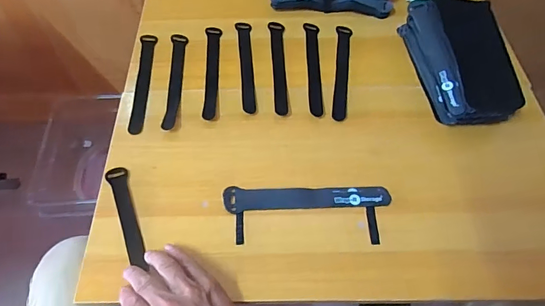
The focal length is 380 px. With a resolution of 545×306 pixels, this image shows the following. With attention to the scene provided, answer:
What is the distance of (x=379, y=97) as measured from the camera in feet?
1.854

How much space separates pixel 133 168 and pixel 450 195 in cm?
39.7

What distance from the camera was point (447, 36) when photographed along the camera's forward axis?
53.8 cm

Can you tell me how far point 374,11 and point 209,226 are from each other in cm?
45.3

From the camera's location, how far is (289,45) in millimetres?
615

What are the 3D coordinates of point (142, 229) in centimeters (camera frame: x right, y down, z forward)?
(-15.3, 9.0, 44.2)

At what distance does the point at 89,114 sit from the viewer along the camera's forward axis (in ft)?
3.302

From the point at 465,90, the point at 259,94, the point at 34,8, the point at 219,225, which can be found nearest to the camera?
the point at 219,225

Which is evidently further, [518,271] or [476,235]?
[518,271]

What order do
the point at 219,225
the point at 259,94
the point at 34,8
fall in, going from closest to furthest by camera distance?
the point at 219,225, the point at 259,94, the point at 34,8

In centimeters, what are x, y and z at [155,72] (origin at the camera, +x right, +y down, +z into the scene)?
(-18.0, -12.2, 57.5)

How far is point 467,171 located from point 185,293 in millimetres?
372

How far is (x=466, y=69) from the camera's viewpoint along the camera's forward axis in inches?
19.94

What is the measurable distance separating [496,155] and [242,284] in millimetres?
403

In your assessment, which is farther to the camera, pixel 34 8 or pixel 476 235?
pixel 34 8

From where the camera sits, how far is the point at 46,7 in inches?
31.62

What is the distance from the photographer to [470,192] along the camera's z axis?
49.0 centimetres

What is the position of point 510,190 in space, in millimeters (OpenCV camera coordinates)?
(325, 52, 548)

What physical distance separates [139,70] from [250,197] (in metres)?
0.276

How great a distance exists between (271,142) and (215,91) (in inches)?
4.82

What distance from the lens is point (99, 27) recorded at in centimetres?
83.9

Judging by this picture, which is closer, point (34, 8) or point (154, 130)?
point (154, 130)

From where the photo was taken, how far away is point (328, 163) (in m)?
0.500
